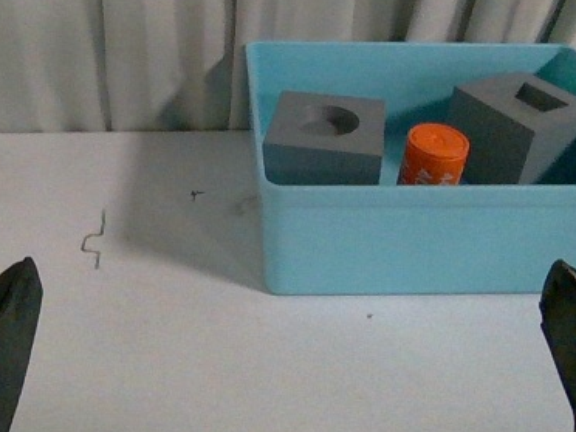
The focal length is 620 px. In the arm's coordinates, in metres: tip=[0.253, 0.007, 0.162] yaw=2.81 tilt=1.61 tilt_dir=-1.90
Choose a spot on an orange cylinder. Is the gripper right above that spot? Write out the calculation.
Orange cylinder: at (434, 160)
Where the gripper would land: below the picture
Error right in the picture ≈ 0.153 m
Error up in the picture ≈ 0.317 m
Picture right, in the arm's axes = (cos(yaw), sin(yaw)) = (cos(2.81), sin(2.81)) = (-0.946, 0.326)
Picture up, in the arm's axes = (-sin(yaw), cos(yaw)) = (-0.326, -0.946)
Move = error right · picture right + error up · picture up = 0.153 · (-0.946, 0.326) + 0.317 · (-0.326, -0.946) = (-0.248, -0.250) m
New position = tip + move = (0.253, 0.007) + (-0.248, -0.250) = (0.005, -0.243) m
Length of the move = √((-0.248)² + (-0.250)²) = 0.352 m
Lined up (within 0.02 m)? 0.352 ≥ 0.02, so no
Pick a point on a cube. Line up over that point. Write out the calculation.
Cube: at (324, 140)
Where the gripper would land: below the picture
Error right in the picture ≈ 0.071 m
Error up in the picture ≈ 0.323 m
Picture right, in the arm's axes = (cos(yaw), sin(yaw)) = (cos(2.81), sin(2.81)) = (-0.946, 0.326)
Picture up, in the arm's axes = (-sin(yaw), cos(yaw)) = (-0.326, -0.946)
Move = error right · picture right + error up · picture up = 0.071 · (-0.946, 0.326) + 0.323 · (-0.326, -0.946) = (-0.172, -0.282) m
New position = tip + move = (0.253, 0.007) + (-0.172, -0.282) = (0.081, -0.275) m
Length of the move = √((-0.172)² + (-0.282)²) = 0.330 m
Already lined up (within 0.02 m)? 0.330 ≥ 0.02, so no
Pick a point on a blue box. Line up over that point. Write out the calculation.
Blue box: at (338, 253)
Where the gripper would land: below the picture
Error right in the picture ≈ 0.076 m
Error up in the picture ≈ 0.252 m
Picture right, in the arm's axes = (cos(yaw), sin(yaw)) = (cos(2.81), sin(2.81)) = (-0.946, 0.326)
Picture up, in the arm's axes = (-sin(yaw), cos(yaw)) = (-0.326, -0.946)
Move = error right · picture right + error up · picture up = 0.076 · (-0.946, 0.326) + 0.252 · (-0.326, -0.946) = (-0.154, -0.214) m
New position = tip + move = (0.253, 0.007) + (-0.154, -0.214) = (0.099, -0.207) m
Length of the move = √((-0.154)² + (-0.214)²) = 0.264 m
Already lined up (within 0.02 m)? 0.264 ≥ 0.02, so no
